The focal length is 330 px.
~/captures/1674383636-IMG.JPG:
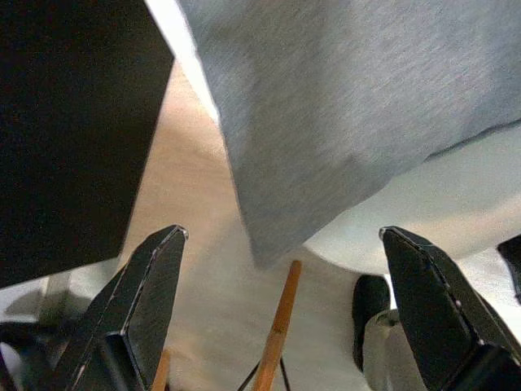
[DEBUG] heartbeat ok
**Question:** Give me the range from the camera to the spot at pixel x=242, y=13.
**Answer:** Approximately 16.2 cm.

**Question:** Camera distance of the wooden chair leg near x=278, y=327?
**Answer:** The depth is 51.2 cm.

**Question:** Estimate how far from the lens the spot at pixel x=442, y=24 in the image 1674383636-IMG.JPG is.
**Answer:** It's roughly 14.7 cm from the lens.

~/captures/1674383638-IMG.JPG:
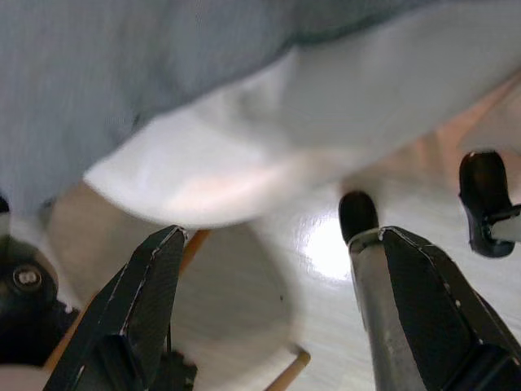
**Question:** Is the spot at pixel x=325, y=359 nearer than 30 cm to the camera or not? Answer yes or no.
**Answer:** no

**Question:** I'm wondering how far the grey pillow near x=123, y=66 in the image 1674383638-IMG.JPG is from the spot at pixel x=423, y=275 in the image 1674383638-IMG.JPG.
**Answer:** approx 14.7 cm

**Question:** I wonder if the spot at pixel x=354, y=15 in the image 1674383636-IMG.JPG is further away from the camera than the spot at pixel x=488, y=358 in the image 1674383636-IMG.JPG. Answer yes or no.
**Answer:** yes

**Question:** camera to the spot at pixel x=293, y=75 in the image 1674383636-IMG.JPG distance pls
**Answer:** Looks like 16.5 cm.

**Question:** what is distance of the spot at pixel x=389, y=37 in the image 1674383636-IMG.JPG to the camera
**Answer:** Approximately 15.1 cm.

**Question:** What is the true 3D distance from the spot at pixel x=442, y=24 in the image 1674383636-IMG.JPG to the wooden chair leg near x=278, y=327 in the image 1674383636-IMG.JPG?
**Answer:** roughly 46.4 cm

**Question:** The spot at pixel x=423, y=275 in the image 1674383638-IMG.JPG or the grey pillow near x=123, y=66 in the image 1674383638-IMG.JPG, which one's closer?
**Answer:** The spot at pixel x=423, y=275 in the image 1674383638-IMG.JPG is the nearer one.

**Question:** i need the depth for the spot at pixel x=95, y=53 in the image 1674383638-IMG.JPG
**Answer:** Somewhere near 14.8 cm.

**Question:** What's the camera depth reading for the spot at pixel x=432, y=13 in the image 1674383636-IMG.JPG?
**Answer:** Approximately 14.5 cm.

